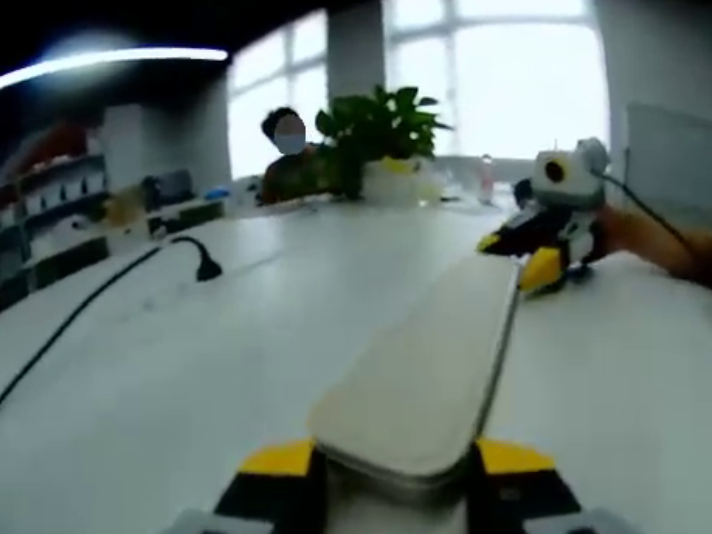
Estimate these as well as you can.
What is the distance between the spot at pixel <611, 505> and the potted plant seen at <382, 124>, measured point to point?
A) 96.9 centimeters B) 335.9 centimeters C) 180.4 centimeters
A)
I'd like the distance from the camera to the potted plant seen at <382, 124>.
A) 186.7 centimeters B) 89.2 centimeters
B)
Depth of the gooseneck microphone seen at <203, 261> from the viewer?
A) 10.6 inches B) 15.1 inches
B)
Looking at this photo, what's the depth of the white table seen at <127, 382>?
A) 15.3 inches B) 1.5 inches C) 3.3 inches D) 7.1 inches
D)
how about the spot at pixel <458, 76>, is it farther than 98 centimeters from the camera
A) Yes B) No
A)
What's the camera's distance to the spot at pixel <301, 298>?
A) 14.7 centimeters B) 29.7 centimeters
B)
